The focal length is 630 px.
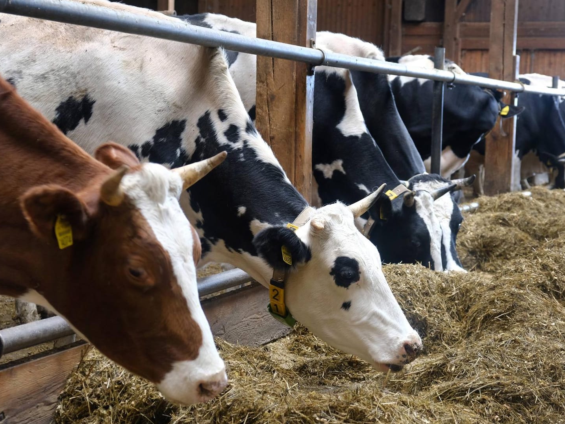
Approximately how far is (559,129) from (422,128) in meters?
4.30

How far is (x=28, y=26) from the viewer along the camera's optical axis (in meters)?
3.36

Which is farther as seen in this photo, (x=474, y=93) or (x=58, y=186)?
(x=474, y=93)

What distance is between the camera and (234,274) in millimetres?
3521

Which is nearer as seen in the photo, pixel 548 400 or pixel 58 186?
pixel 58 186

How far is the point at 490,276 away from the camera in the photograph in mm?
4964

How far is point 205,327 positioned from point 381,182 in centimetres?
310

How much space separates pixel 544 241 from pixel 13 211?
209 inches

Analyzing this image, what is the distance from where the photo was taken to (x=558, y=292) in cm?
420

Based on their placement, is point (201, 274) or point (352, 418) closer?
point (352, 418)

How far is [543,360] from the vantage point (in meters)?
3.16

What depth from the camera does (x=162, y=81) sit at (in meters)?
3.38

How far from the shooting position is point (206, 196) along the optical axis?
3.38 m

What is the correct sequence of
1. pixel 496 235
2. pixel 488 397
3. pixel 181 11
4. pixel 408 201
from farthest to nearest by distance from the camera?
pixel 181 11 > pixel 496 235 > pixel 408 201 > pixel 488 397

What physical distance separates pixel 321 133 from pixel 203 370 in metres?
3.35

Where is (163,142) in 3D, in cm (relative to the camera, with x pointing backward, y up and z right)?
(-333, 37, -63)

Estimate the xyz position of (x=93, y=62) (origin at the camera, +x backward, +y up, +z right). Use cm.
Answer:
(-330, 78, -99)

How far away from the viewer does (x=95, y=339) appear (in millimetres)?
1895

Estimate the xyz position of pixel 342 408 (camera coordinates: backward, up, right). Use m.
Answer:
(-2.53, -0.78, 0.24)

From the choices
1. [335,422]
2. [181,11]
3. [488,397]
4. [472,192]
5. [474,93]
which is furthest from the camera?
[181,11]

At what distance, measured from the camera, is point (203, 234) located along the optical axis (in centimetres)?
349

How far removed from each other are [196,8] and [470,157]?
7.01m

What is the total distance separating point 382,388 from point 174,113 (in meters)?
1.76
